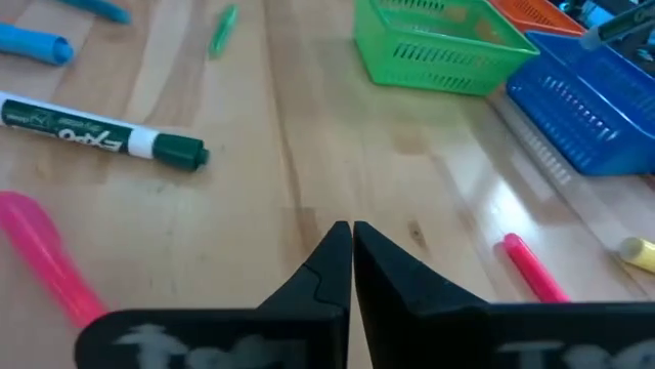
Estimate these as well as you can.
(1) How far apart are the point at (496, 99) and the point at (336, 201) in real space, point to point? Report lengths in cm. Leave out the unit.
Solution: 23.3
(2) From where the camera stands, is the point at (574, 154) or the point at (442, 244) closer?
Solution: point at (442, 244)
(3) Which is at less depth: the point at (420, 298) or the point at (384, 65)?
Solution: point at (420, 298)
